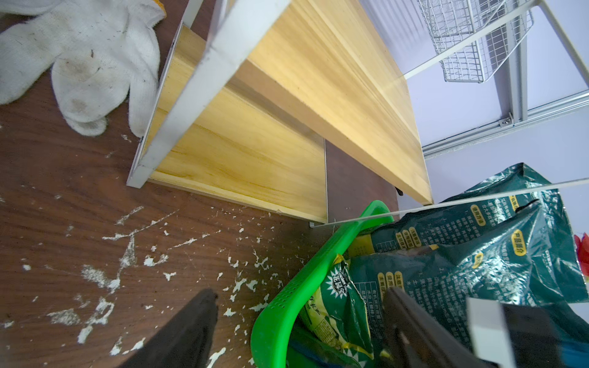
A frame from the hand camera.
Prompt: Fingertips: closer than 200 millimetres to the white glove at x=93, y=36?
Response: No

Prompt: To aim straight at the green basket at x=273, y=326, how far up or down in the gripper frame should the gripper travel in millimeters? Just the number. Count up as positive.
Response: -119

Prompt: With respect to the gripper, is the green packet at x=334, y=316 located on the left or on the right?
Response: right

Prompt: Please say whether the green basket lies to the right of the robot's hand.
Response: No

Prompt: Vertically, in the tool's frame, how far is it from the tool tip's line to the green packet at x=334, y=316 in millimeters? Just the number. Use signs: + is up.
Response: -146

